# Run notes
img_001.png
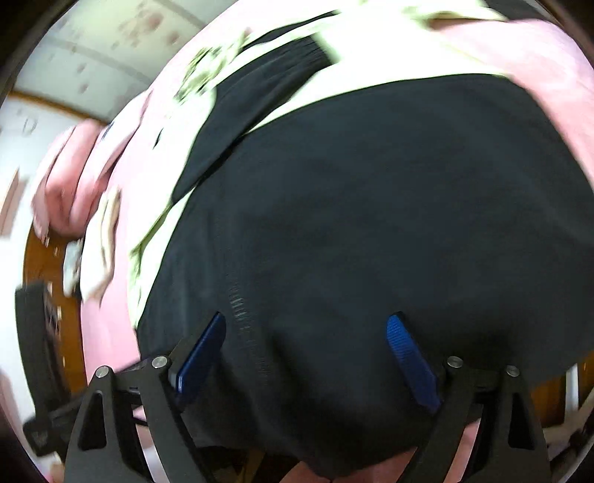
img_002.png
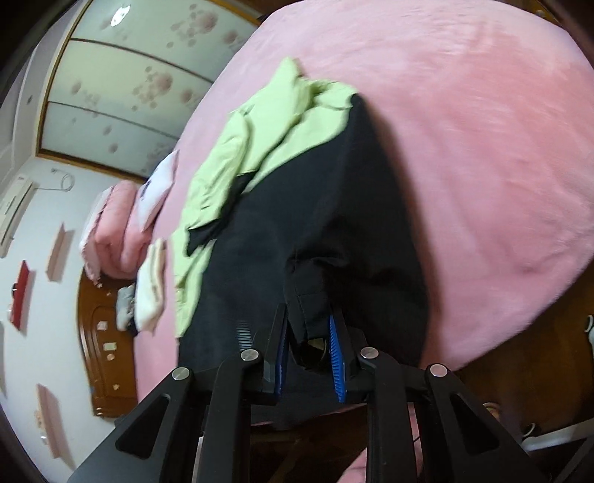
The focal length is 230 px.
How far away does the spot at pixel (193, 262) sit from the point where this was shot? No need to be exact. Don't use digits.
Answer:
Forty-eight centimetres.
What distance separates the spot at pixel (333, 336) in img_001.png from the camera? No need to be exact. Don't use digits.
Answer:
Eleven centimetres.
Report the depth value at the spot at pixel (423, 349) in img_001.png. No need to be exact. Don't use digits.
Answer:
Seven centimetres.
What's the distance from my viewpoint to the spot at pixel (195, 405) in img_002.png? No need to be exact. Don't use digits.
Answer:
Six centimetres.
